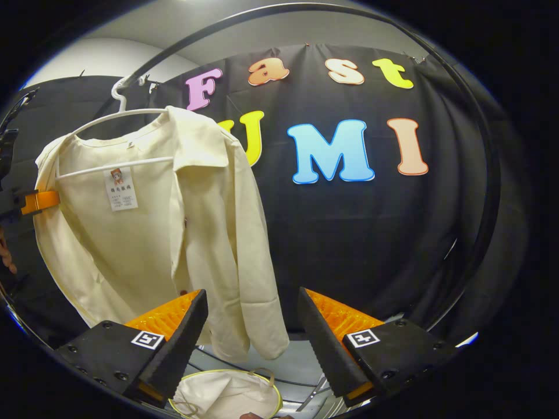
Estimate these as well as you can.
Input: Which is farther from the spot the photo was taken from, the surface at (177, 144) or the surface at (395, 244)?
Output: The surface at (395, 244)
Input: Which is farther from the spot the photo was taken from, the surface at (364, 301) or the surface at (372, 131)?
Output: The surface at (364, 301)
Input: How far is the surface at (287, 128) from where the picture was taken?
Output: 77.3 centimetres
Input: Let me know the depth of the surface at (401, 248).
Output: 77.0 centimetres
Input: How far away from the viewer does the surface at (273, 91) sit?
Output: 75.2 centimetres
